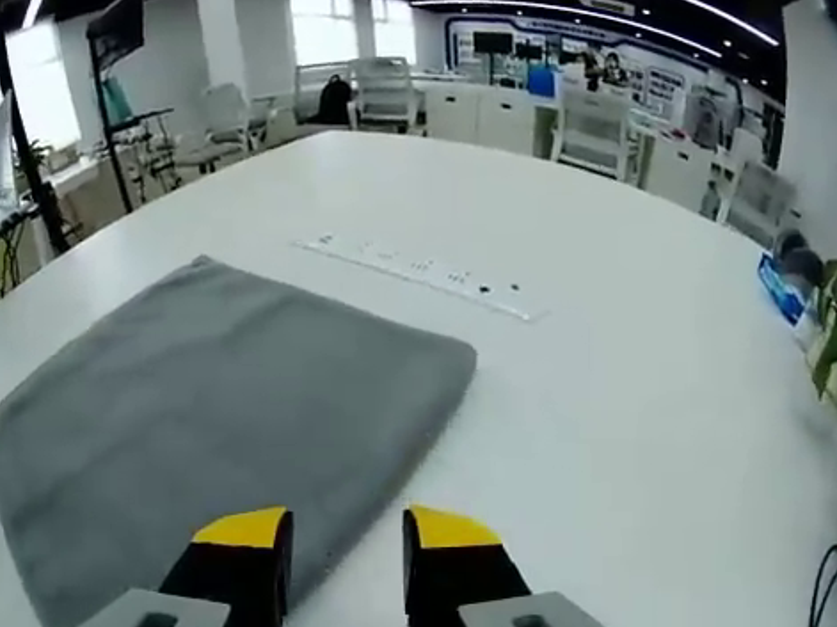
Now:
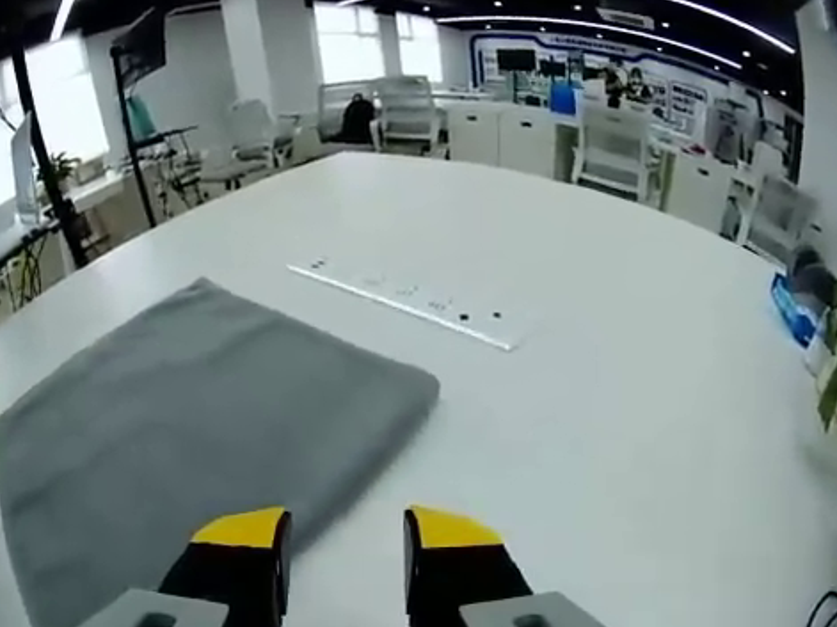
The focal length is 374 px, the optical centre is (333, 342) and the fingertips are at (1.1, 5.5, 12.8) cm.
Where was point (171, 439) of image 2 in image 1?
[186, 428]
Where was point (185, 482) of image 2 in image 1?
[209, 474]
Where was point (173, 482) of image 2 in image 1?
[195, 475]
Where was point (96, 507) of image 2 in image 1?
[108, 509]
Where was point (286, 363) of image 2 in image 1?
[311, 339]
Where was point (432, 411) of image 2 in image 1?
[469, 385]
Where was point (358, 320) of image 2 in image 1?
[378, 293]
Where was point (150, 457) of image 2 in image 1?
[162, 448]
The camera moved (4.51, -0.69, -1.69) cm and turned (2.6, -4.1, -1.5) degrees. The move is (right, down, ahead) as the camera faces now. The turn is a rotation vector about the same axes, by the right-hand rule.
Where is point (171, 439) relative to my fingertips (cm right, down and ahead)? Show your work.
Same point in image 1: (186, 428)
Lens distortion: too large to triangulate
Depth ≈ 27.7 cm
Right of the camera ≈ -13.2 cm
Down from the camera ≈ 8.0 cm
From the fingertips = (right, down, depth) - fingertips = (-13.2, 8.0, 27.7) - (1.1, 5.5, 12.8) = (-14.3, 2.5, 14.9) cm
Between the fingers? no
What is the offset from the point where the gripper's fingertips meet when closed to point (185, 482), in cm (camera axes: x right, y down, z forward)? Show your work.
Same point in image 1: (209, 474)
Lens distortion: too large to triangulate
Depth ≈ 24.4 cm
Right of the camera ≈ -10.8 cm
Down from the camera ≈ 10.2 cm
From the fingertips = (right, down, depth) - fingertips = (-10.8, 10.2, 24.4) - (1.1, 5.5, 12.8) = (-11.9, 4.7, 11.6) cm
Between the fingers? no
